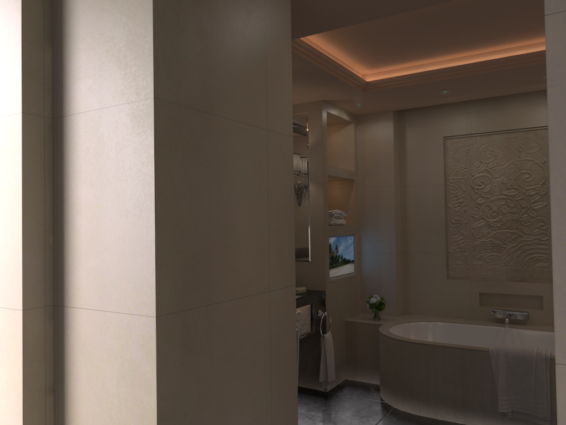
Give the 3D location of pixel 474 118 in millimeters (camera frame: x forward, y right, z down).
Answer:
(4445, 1737, -855)

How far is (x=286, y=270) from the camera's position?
2027 millimetres

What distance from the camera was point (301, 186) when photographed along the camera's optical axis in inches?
170

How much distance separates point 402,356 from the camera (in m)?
3.72

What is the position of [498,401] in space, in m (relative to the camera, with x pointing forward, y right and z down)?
(3.23, 1.42, 1.24)

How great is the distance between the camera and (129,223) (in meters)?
1.47

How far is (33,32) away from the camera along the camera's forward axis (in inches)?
63.8

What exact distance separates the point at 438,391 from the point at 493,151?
7.07ft

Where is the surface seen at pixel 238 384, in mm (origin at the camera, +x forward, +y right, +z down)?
(1731, -157, 608)

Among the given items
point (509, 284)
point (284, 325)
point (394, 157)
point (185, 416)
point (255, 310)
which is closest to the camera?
point (185, 416)

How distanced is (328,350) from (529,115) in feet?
8.64

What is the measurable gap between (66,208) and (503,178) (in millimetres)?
3814

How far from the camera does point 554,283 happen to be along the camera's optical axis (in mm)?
886

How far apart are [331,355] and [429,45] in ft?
8.15

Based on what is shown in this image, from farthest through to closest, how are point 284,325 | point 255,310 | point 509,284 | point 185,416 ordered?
1. point 509,284
2. point 284,325
3. point 255,310
4. point 185,416

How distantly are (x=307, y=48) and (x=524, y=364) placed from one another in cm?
249

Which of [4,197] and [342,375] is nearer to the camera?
[4,197]

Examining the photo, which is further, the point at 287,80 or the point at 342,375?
the point at 342,375

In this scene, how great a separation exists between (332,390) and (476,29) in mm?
3003

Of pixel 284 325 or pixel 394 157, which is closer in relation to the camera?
pixel 284 325

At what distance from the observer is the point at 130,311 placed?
1464 mm

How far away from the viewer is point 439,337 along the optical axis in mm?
4372

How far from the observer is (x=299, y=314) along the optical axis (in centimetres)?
375
